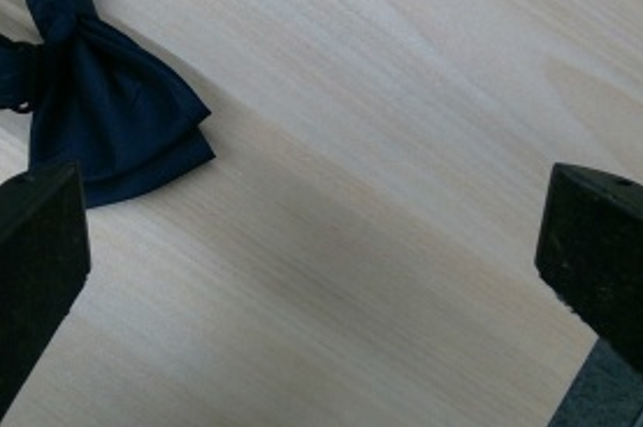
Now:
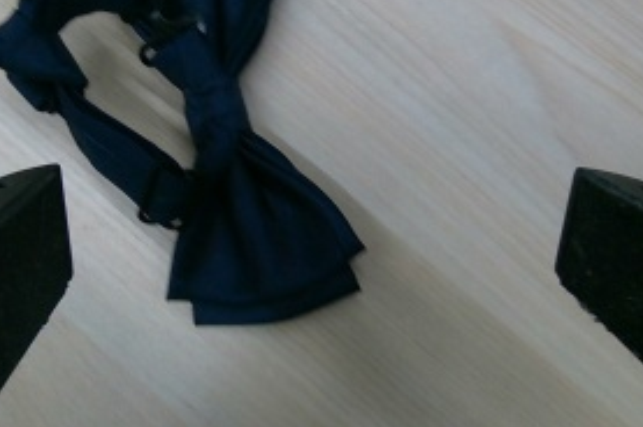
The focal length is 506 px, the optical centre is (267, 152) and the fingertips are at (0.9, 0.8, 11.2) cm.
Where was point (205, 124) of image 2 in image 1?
[44, 9]
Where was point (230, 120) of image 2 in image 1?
[69, 4]
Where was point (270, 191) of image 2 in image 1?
[118, 72]
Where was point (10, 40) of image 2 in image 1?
out of view
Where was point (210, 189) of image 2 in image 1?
[53, 68]
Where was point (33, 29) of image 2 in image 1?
out of view
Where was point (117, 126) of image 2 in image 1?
out of view
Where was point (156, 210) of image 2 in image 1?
[0, 90]
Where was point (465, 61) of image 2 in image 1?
out of view
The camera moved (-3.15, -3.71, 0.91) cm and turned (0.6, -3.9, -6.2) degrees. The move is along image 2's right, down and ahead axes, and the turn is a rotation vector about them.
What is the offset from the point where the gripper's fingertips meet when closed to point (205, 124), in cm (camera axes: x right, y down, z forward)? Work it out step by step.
Same point in image 1: (44, 9)
Lens distortion: small
Corrected for the turn = (44, 9) rotated by (-0.6, 3.9, 6.2) degrees = (100, -2)
Parallax in y = -2 - 124 = -126 px
Pixels from centre = -2 - 152 = -154 px
Depth = (focal length * move down - pixels from centre * move ahead) / parallax = (506 * (-3.71) - (-154) * 0.91) / (-126) = (-1877.26 - (-140.14)) / (-126) = -1737.12 / (-126) = 13.8 cm
Right of the camera = (x - centre x) * depth / focal length = (205 - 267) * 13.8 / 506 = -1.7 cm
Down from the camera = (y - centre y) * depth / focal length = (124 - 152) * 13.8 / 506 = -0.8 cm
From the fingertips = (right, down, depth) - fingertips = (-1.7, -0.8, 13.8) - (0.9, 0.8, 11.2) = (-2.6, -1.6, 2.6) cm
Is that point where the fingertips would close? no
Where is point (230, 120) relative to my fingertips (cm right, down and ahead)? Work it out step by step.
Same point in image 1: (69, 4)
Lens distortion: small
Corrected for the turn = (69, 4) rotated by (-0.6, 3.9, 6.2) degrees = (124, -5)
Parallax in y = -5 - 120 = -125 px
Pixels from centre = -5 - 152 = -157 px
Depth = (focal length * move down - pixels from centre * move ahead) / parallax = (506 * (-3.71) - (-157) * 0.91) / (-125) = (-1877.26 - (-142.87)) / (-125) = -1734.39 / (-125) = 13.9 cm
Right of the camera = (x - centre x) * depth / focal length = (230 - 267) * 13.9 / 506 = -1.0 cm
Down from the camera = (y - centre y) * depth / focal length = (120 - 152) * 13.9 / 506 = -0.9 cm
From the fingertips = (right, down, depth) - fingertips = (-1.0, -0.9, 13.9) - (0.9, 0.8, 11.2) = (-1.9, -1.7, 2.7) cm
Is that point where the fingertips would close? no
